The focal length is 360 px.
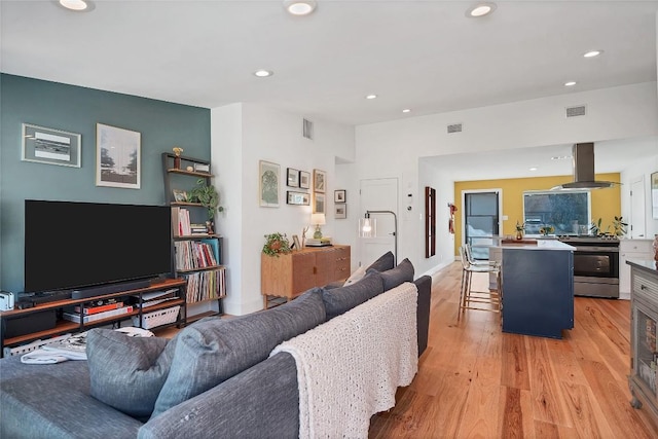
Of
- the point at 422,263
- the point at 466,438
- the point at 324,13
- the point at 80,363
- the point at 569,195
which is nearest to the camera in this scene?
the point at 80,363

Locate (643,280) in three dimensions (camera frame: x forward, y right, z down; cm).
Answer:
(209, 183, 35)

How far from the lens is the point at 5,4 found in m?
2.24

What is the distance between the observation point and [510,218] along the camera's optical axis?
29.4 feet

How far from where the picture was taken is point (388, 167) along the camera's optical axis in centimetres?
607

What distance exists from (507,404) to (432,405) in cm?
47

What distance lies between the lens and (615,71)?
3875 millimetres

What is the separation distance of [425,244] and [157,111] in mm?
4668

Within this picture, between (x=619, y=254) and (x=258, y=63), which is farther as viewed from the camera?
(x=619, y=254)

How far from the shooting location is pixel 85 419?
106cm

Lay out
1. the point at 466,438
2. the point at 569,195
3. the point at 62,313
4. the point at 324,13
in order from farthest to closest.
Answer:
the point at 569,195 → the point at 62,313 → the point at 324,13 → the point at 466,438

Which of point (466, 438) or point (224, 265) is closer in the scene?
point (466, 438)

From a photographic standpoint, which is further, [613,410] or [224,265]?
[224,265]

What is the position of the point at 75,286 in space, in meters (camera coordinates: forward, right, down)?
(3.05, -2.16, 0.57)

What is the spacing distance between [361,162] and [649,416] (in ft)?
16.1

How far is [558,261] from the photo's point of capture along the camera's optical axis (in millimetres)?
3371

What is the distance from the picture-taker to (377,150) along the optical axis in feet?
20.2

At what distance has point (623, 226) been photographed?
7.60m

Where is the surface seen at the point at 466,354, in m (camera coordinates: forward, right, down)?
(3.04, 1.17, 1.14)

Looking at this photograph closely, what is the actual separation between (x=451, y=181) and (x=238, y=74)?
270 inches

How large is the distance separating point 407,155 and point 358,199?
3.79ft

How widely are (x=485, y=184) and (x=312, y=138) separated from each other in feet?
19.1

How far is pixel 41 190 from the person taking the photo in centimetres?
316
